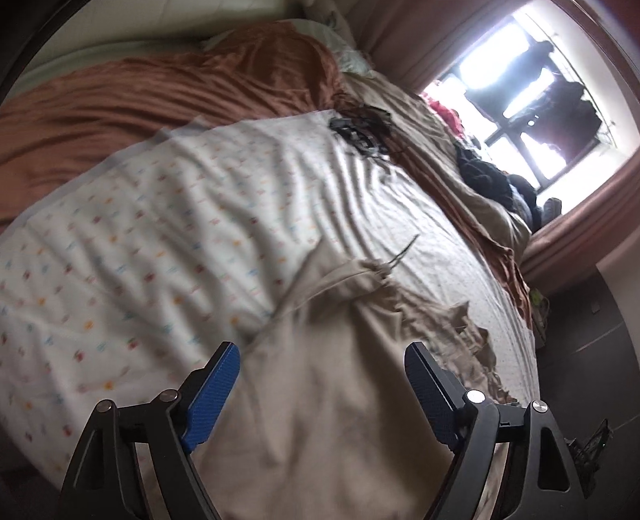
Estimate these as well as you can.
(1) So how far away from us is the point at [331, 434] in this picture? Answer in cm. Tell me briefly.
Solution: Its depth is about 16.2 cm.
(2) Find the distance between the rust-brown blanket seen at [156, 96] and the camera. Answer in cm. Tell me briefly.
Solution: The rust-brown blanket seen at [156, 96] sits about 27.5 cm away.
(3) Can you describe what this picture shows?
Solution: A two-fingered gripper is held over a rumpled bed with a beige cloth item on a white patterned sheet, near a bright window with curtains.
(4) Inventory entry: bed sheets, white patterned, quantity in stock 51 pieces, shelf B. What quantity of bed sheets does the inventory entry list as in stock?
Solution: The entry lists 51 pieces in stock.
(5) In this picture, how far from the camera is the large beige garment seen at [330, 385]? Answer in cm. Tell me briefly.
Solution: Its depth is about 18.9 cm.
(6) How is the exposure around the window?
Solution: Overexposed and very bright
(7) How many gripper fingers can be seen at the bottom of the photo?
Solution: Two
